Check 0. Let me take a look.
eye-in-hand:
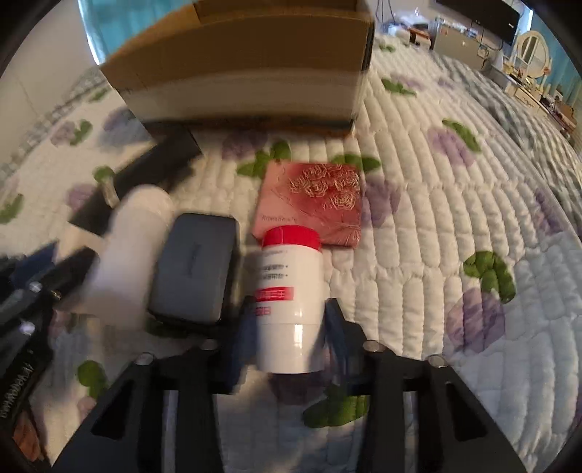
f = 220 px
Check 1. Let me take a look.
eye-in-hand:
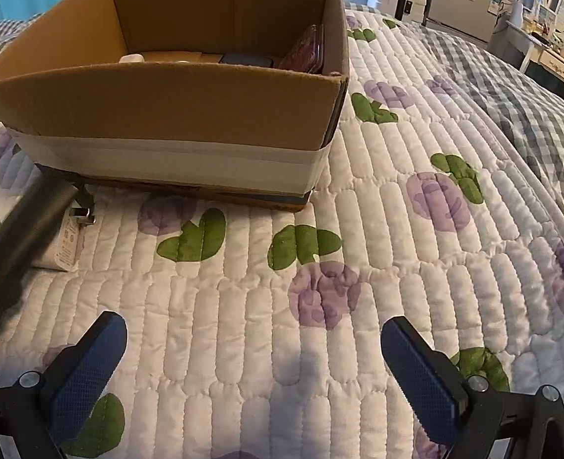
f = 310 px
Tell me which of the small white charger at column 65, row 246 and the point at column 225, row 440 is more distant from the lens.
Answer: small white charger at column 65, row 246
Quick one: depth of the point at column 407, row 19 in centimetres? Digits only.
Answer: 118.4
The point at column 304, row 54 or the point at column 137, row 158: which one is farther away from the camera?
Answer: point at column 304, row 54
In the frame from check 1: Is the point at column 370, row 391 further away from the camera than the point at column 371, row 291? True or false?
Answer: False.
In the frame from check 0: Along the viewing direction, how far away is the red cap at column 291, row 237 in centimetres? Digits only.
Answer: 11.0
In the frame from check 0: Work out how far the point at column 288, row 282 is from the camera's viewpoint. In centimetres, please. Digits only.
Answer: 10.0
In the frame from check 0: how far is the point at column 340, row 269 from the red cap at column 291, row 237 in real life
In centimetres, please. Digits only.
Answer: 3.8
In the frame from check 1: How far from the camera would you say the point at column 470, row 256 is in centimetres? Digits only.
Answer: 15.5
